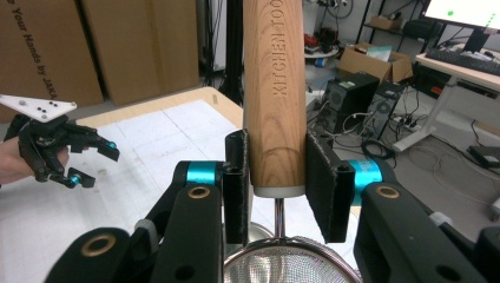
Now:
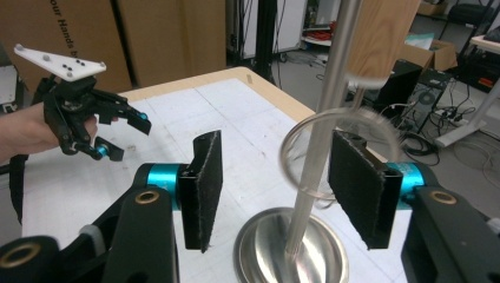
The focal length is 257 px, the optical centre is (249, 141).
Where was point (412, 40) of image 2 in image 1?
[373, 52]
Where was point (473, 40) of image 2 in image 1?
[418, 58]
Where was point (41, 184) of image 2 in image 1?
[15, 210]
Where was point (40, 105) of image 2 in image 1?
[15, 140]
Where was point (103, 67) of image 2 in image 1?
[73, 106]
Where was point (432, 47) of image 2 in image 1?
[390, 59]
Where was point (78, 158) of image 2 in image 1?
[51, 185]
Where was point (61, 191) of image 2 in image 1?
[35, 216]
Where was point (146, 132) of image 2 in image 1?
[115, 159]
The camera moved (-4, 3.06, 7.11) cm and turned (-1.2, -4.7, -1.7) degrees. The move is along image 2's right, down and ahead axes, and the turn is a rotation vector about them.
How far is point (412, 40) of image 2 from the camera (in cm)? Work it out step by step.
In image 1: (373, 52)
Lens distortion: small
Without the rotation = (373, 52) rotated by (1.2, 4.7, 1.7) degrees = (404, 46)
Parallax in x = 404 - 412 = -8 px, too small to triangulate
Depth by eye: about 236.4 cm
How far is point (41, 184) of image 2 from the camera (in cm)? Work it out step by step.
In image 1: (15, 210)
Lens distortion: small
Without the rotation = (15, 210) rotated by (1.2, 4.7, 1.7) degrees = (50, 194)
Parallax in y = 194 - 184 = 10 px
Pixels from centre = 194 - 141 = 53 px
Depth = (focal length * move down - pixels from centre * move ahead) / parallax = (257 * 3.06 - 53 * 7.11) / 10 = (786.42 - 376.83) / 10 = 409.59 / 10 = 41.0 cm
